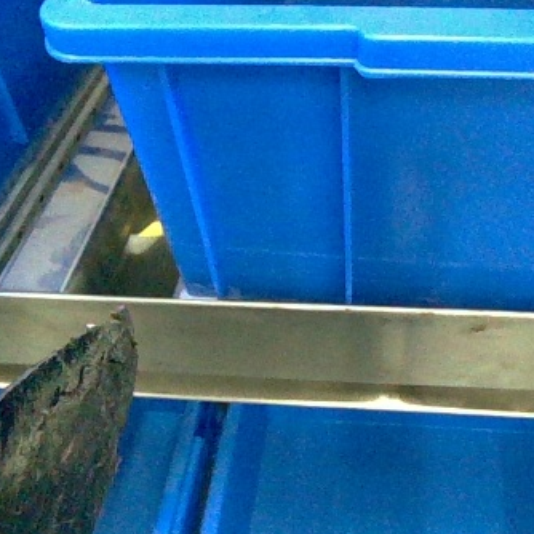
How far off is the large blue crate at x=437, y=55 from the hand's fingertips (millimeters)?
125 mm
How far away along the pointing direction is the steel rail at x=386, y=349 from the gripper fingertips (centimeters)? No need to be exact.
14 cm
